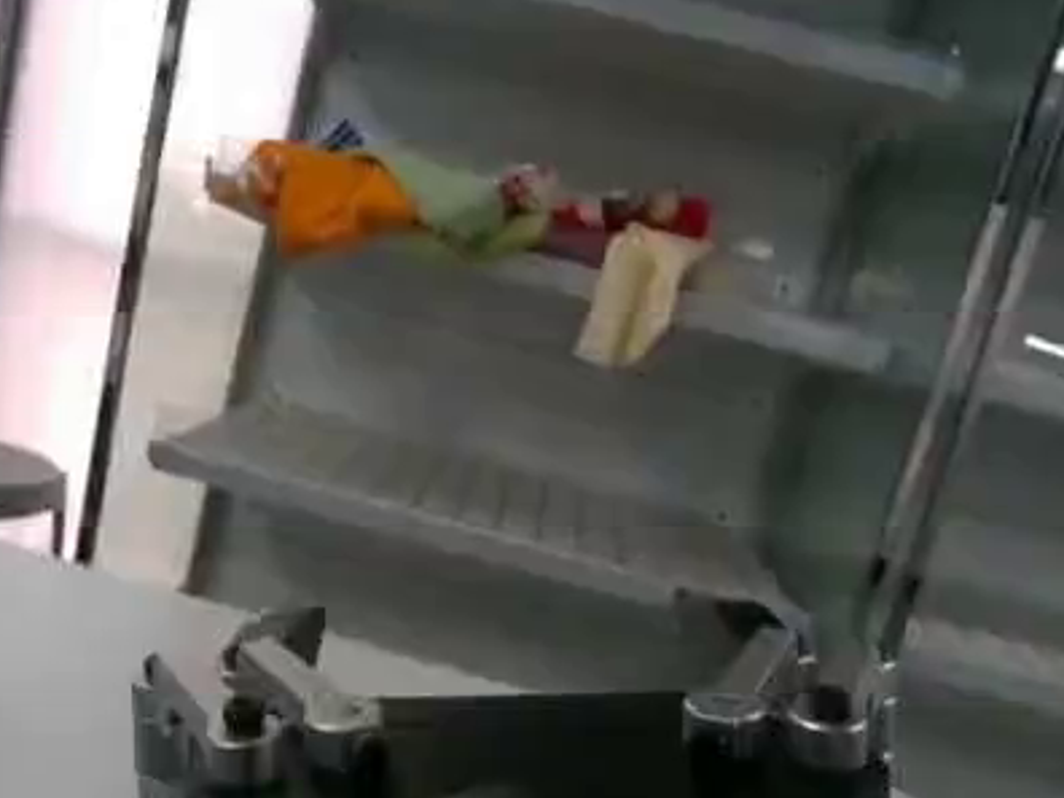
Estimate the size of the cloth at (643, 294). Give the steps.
Actual size ~ 17.5 cm
Edges: (620, 366), (664, 231)
Apparent size = sqrt((664 - 620)**2 + (366 - 231)**2) = 142 px
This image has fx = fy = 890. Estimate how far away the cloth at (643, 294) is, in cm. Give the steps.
Distance = focal length * actual size / apparent size = 890 * 17.5 / 142 = 109.7 cm
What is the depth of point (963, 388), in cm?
97.7
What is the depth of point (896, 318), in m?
1.331
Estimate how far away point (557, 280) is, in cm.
111.8
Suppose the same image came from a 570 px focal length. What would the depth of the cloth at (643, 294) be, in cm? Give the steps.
Distance = focal length * actual size / apparent size = 570 * 17.5 / 142 = 70.2 cm
